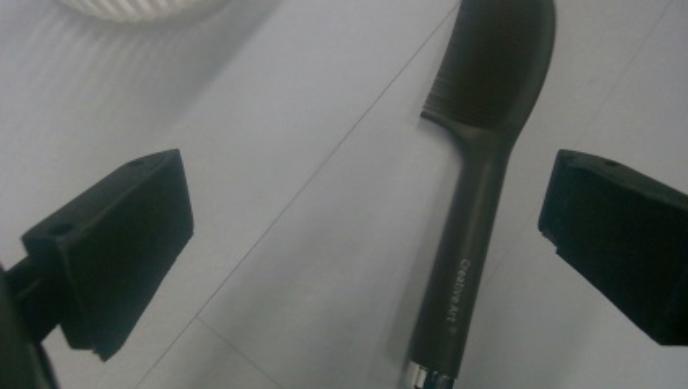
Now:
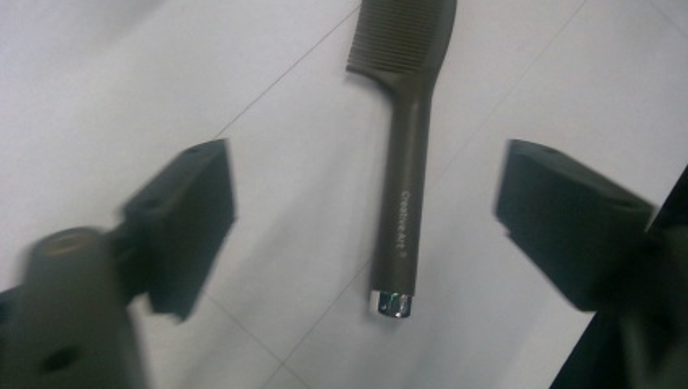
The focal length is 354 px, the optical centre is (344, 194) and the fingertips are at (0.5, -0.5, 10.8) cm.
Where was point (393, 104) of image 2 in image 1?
[464, 161]
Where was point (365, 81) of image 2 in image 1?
[440, 131]
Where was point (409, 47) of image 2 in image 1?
[490, 101]
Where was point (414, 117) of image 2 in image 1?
[485, 179]
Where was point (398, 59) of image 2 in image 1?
[477, 111]
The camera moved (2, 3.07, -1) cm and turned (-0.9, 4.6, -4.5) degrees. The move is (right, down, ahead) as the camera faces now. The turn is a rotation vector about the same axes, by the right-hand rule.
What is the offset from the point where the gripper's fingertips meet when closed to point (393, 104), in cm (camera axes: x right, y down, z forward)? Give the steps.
Match in image 1: (464, 161)
Lens distortion: small
With the camera's turn undone = (464, 161) rotated by (0.9, -4.6, 4.5) degrees = (436, 164)
Disparity in y = 164 - 104 = 60 px
Pixels from centre = 164 - 194 = -30 px
Depth = (focal length · move down - pixels from centre · move ahead) / disparity = (354 · 3.07 - (-30) · (-1)) / 60 = (1086.78 - 30) / 60 = 1056.78 / 60 = 17.6 cm
Right of the camera = (x - centre x) · depth / focal length = (393 - 344) · 17.6 / 354 = 2.4 cm
Down from the camera = (y - centre y) · depth / focal length = (104 - 194) · 17.6 / 354 = -4.5 cm
From the fingertips = (right, down, depth) - fingertips = (2.4, -4.5, 17.6) - (0.5, -0.5, 10.8) = (1.9, -4.0, 6.8) cm
Between the fingers? no
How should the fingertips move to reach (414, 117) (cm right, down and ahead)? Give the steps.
Match in image 1: (485, 179)
Lens distortion: small
With the camera's turn undone = (485, 179) rotated by (0.9, -4.6, 4.5) degrees = (454, 184)
Disparity in y = 184 - 117 = 67 px
Pixels from centre = 184 - 194 = -10 px
Depth = (focal length · move down - pixels from centre · move ahead) / disparity = (354 · 3.07 - (-10) · (-1)) / 67 = (1086.78 - 10) / 67 = 1076.78 / 67 = 16.1 cm
Right of the camera = (x - centre x) · depth / focal length = (414 - 344) · 16.1 / 354 = 3.2 cm
Down from the camera = (y - centre y) · depth / focal length = (117 - 194) · 16.1 / 354 = -3.5 cm
From the fingertips = (right, down, depth) - fingertips = (3.2, -3.5, 16.1) - (0.5, -0.5, 10.8) = (2.7, -3.0, 5.3) cm
Between the fingers? no
